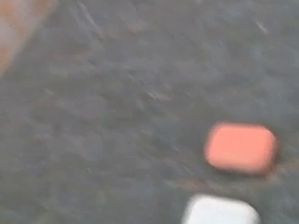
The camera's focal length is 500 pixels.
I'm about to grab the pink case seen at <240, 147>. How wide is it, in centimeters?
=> approximately 6.1 centimeters
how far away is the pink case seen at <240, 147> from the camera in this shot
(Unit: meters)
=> approximately 0.447 meters
